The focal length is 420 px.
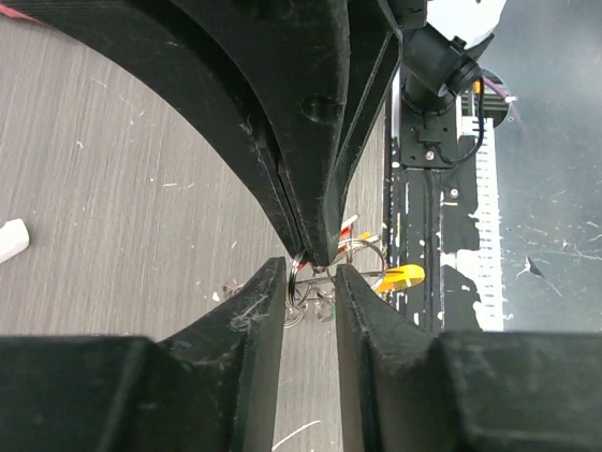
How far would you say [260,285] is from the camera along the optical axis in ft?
0.416

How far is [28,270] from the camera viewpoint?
51.5 centimetres

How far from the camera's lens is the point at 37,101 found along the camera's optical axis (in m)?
0.568

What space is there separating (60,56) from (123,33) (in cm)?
63.4

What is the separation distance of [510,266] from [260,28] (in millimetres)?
492

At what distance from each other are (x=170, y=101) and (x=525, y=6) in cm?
63.8

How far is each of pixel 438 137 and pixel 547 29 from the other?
0.230m

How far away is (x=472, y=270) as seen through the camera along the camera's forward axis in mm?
480

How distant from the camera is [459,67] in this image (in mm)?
399

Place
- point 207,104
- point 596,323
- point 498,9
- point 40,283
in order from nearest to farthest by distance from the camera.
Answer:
point 207,104 < point 498,9 < point 596,323 < point 40,283

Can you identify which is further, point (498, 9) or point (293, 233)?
point (498, 9)

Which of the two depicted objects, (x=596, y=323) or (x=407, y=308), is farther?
(x=596, y=323)

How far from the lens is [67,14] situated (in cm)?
6.1

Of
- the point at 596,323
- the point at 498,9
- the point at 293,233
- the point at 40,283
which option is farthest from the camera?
the point at 40,283

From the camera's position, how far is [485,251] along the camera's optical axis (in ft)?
1.586

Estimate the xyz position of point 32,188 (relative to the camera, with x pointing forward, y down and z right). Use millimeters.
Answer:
(539, -48, -341)

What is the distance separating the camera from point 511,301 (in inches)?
18.47

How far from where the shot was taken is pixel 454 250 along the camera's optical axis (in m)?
0.486

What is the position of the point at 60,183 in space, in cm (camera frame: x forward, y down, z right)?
(53.8, -5.5, -30.5)

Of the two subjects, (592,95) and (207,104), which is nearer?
(207,104)

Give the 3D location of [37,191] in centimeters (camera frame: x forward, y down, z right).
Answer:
(53.8, -4.4, -33.4)

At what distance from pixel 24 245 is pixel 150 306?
0.567ft

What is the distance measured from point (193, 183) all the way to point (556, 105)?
0.471 metres
